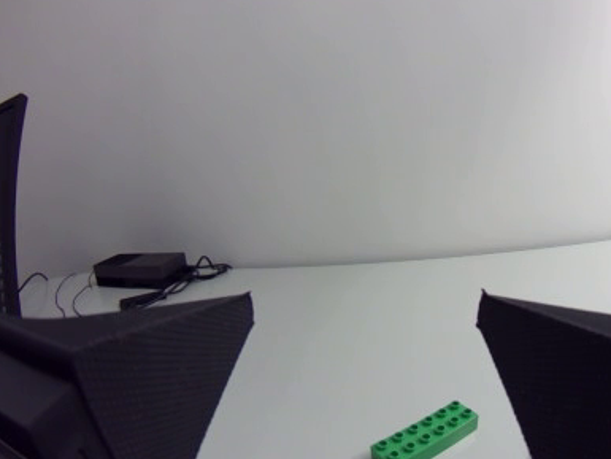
Input: How long would a straight line from the spot at pixel [135, 59] to the spot at pixel [218, 429] be in mm? Reply in plain English.
Output: 893 millimetres
Input: Camera distance of the spot at pixel [161, 426] in mm? Reply in plain English.
Output: 66 millimetres, roughly.
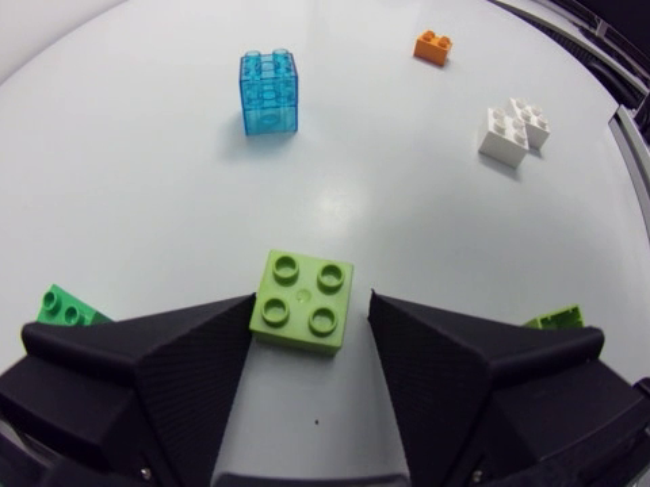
Input: How long would a straight line from the spot at pixel [72, 133] to the spot at pixel [409, 253] be in mm? Reply in plain English.
Output: 250 millimetres
Input: Camera distance of the spot at pixel [512, 157] in mm? Reply in plain English.
Output: 171 millimetres, roughly.
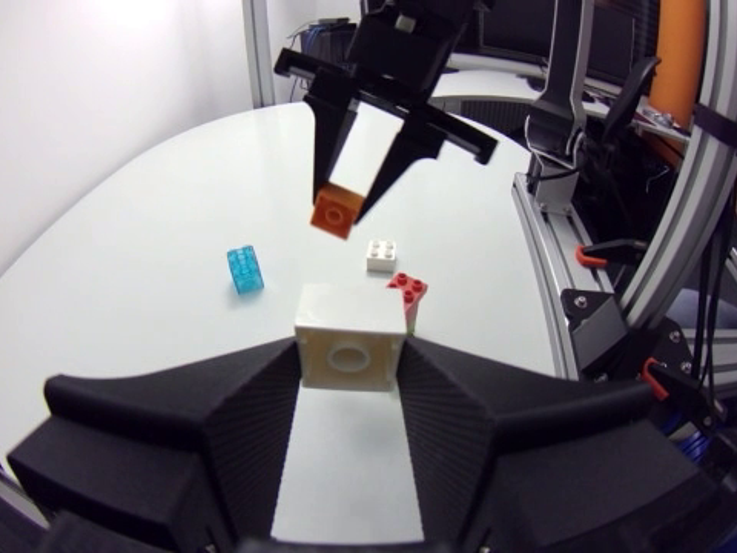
Input: How long would a straight line from the spot at pixel [145, 49] to the spot at pixel [479, 62] be in mm? Reply in plain English.
Output: 1713 millimetres
Input: Camera distance of the spot at pixel [145, 49] in mm? Reply in plain English.
Output: 640 millimetres, roughly.
